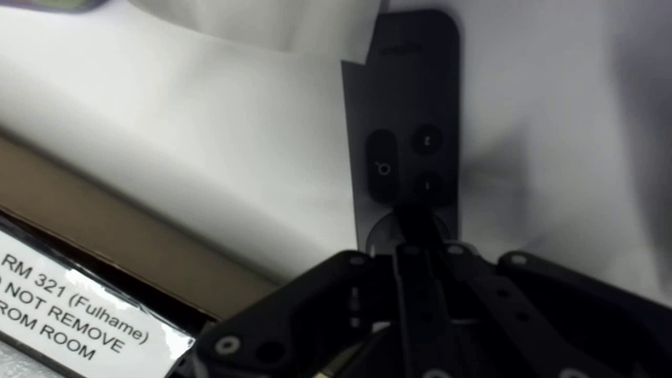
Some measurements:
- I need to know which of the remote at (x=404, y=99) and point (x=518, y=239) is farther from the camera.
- point (x=518, y=239)
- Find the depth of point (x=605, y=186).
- 17.5 centimetres
